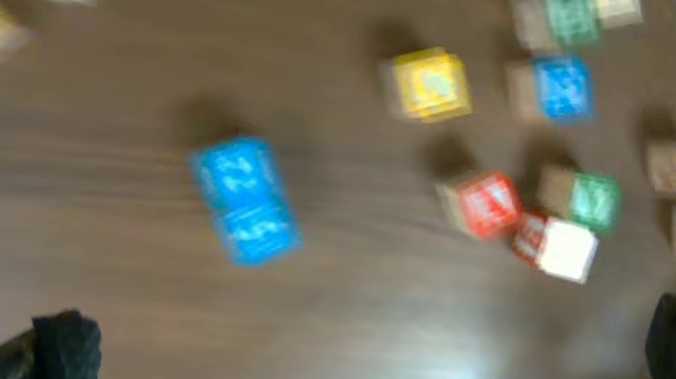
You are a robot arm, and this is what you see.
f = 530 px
fingertip-to-wooden block at pixel (477, 193) lateral offset ... 0.07 metres to the right.
the wooden block at pixel (477, 193) distance along gripper axis ... 0.19 metres.
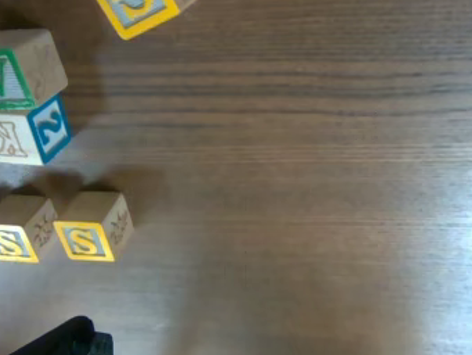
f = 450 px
fingertip-to-wooden block at pixel (93, 225) lateral offset ... 0.11 metres to the left.
the wooden block at pixel (93, 225) distance along gripper axis ... 0.15 metres.
